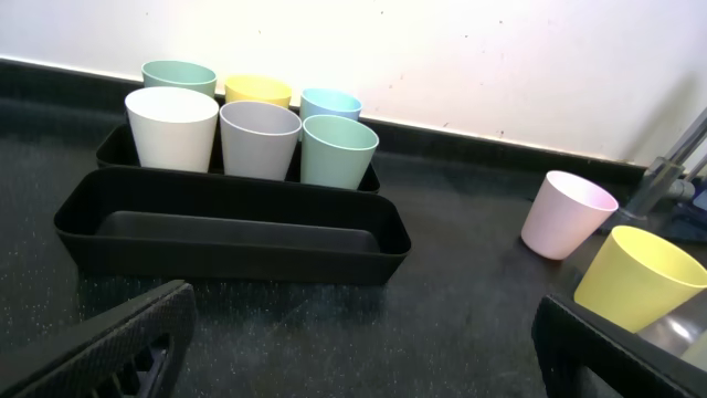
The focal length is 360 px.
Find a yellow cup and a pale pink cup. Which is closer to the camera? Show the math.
Yellow cup: at (640, 275), depth ~ 29.4 cm
Pale pink cup: at (569, 213), depth ~ 37.5 cm
Compare the depths: 29.4 < 37.5
Answer: yellow cup
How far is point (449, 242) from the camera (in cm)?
39.5
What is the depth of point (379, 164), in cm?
51.1
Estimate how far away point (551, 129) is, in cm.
58.6
